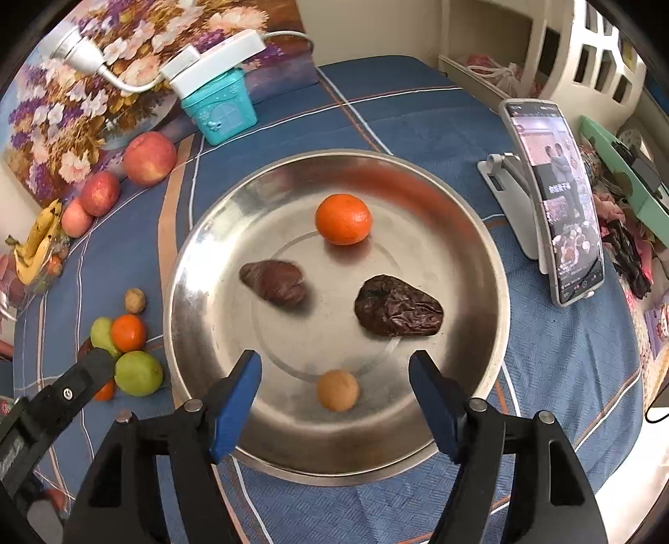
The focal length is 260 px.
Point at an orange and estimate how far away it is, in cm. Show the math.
Pixel: (342, 216)
Edges: (315, 219), (372, 219)
Apparent size = 372 − 315 = 57 px
Actual size ≈ 3.9 cm
Depth = focal length × actual size ÷ apparent size = 260 × 3.9 ÷ 57 = 17.8 cm
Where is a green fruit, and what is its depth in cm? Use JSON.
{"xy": [138, 376], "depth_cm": 15.0}
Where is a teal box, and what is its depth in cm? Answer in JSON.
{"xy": [221, 110], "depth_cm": 23.1}
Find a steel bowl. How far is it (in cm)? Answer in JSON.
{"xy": [428, 239], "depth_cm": 17.7}
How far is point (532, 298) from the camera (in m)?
0.15
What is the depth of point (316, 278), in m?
0.19
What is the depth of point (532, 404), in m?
0.13
